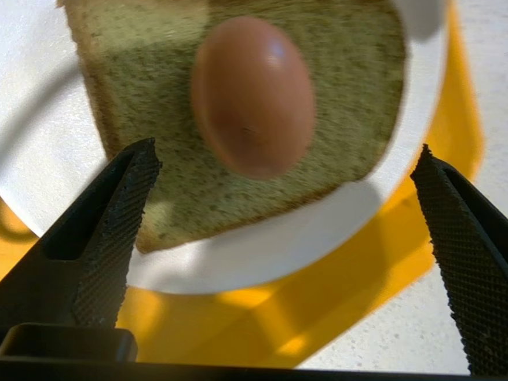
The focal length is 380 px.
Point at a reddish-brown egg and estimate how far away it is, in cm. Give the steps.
Pixel: (251, 97)
Edges: (232, 18), (272, 177)
Span in pixels = sqrt((272 - 232)^2 + (177 - 18)^2) = 164 px
True span: about 5.8 cm
Depth = focal length * true span / span in pixels = 380 * 5.8 / 164 = 13.4 cm
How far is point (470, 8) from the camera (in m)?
0.191
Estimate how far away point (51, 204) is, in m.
0.156
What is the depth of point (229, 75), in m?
0.122
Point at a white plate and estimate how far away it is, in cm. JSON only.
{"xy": [12, 113], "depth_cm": 13.8}
